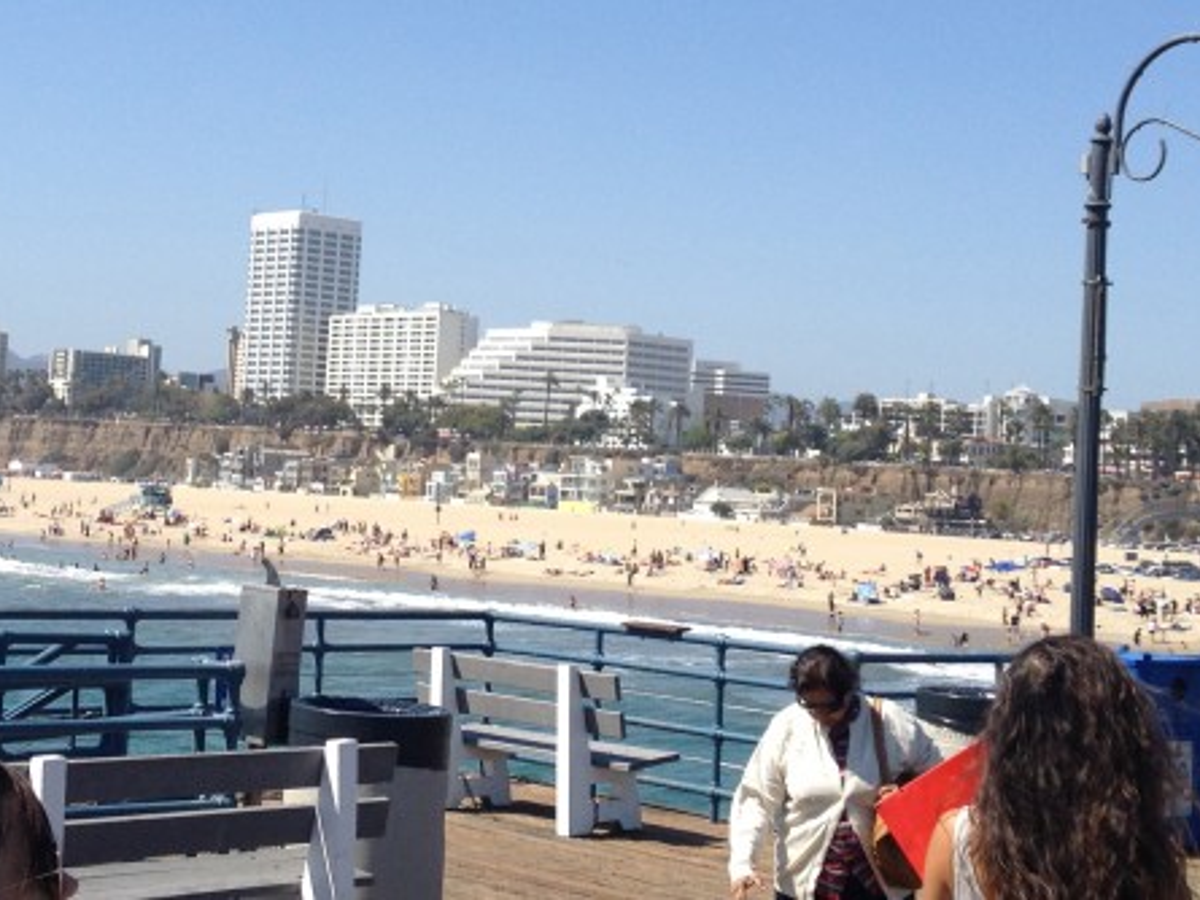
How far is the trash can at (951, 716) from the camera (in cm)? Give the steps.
Endpoints: (914, 700), (995, 700)
Actual size ≈ 30.0 cm
Size in pixels = 995 − 914 = 81 px
Focal length ≈ 2000 px
Depth = focal length × actual size / size in pixels = 2000 × 30.0 / 81 = 740.7 cm
